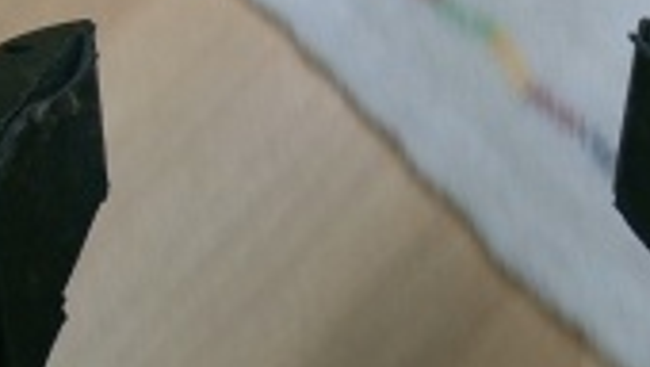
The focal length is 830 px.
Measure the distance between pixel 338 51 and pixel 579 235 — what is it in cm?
5.9

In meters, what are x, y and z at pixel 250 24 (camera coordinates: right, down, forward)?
(-0.016, -0.034, 0.173)

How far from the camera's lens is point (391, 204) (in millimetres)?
156

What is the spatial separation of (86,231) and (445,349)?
0.227 feet

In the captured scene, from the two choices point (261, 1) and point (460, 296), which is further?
point (261, 1)

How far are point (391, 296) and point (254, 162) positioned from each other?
0.121 ft

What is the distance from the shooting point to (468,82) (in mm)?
164

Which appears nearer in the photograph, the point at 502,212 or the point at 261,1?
the point at 502,212

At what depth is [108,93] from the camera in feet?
0.56

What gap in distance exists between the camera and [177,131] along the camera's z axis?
0.17m

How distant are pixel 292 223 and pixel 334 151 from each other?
0.02 metres

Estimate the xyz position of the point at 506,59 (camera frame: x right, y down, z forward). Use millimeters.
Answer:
(36, -25, 165)

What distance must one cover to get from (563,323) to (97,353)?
0.269ft

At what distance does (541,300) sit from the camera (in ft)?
0.48

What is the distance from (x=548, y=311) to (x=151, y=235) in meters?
0.07

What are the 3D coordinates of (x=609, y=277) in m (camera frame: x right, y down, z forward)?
(0.050, 0.016, 0.148)

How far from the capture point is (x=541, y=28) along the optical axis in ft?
0.55

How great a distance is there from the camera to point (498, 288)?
5.86 inches

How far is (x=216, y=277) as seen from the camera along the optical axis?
0.15 m

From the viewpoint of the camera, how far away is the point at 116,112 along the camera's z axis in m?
0.17
